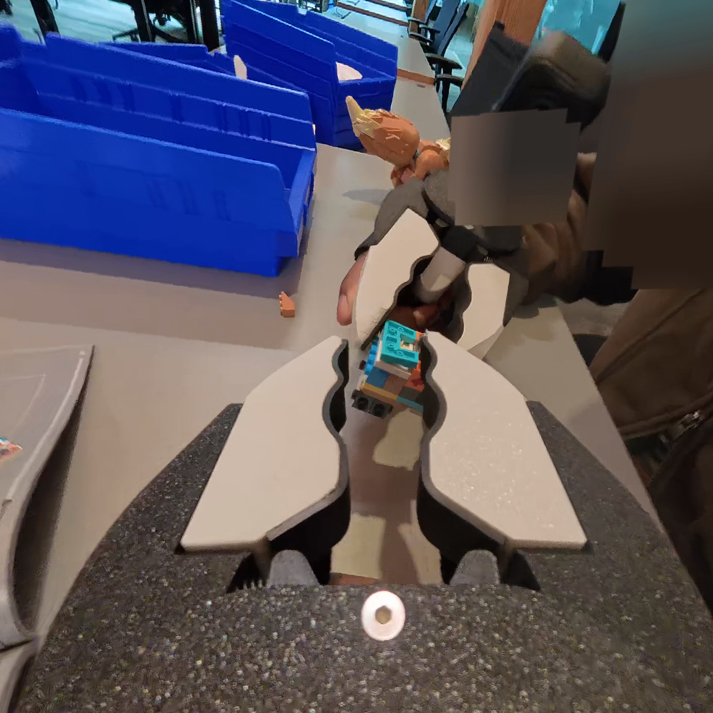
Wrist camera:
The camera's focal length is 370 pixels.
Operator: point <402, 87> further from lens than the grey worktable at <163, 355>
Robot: Yes
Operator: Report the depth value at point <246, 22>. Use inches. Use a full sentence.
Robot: The scene depth at point <246, 22> is 28.3 inches.
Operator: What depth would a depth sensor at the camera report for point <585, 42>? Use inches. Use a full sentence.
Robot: The scene depth at point <585, 42> is 145.1 inches.
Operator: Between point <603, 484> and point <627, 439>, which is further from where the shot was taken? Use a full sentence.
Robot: Between point <627, 439> and point <603, 484>, the greater distance from the camera belongs to point <627, 439>.
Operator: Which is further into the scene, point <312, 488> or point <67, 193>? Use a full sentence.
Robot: For point <312, 488> versus point <67, 193>, the deeper object is point <67, 193>.
